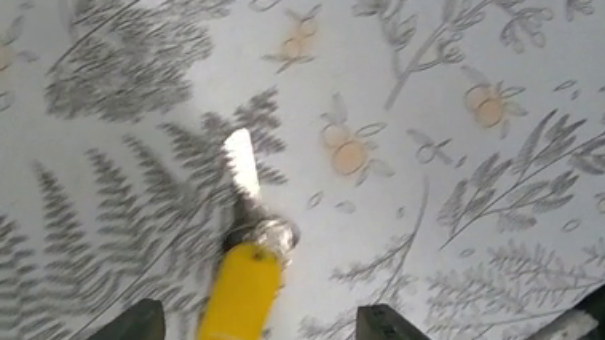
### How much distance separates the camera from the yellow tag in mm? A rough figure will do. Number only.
221

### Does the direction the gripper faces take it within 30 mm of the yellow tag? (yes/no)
No

